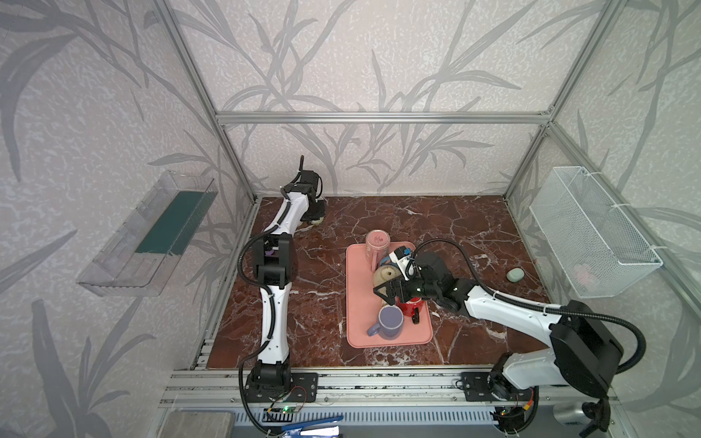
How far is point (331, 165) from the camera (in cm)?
116.1
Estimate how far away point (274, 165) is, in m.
1.152
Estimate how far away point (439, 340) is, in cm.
83.7
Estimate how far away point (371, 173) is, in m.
1.192
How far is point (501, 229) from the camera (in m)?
1.125
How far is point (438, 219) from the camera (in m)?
1.161
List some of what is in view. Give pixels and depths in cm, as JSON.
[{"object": "pale green soap bar", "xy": [514, 275], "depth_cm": 95.9}, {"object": "lavender mug", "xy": [389, 325], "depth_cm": 77.8}]
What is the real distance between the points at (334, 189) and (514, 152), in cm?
79.7
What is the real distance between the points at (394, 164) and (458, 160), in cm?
27.4
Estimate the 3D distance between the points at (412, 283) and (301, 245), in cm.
51.8
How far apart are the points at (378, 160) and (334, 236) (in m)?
0.370
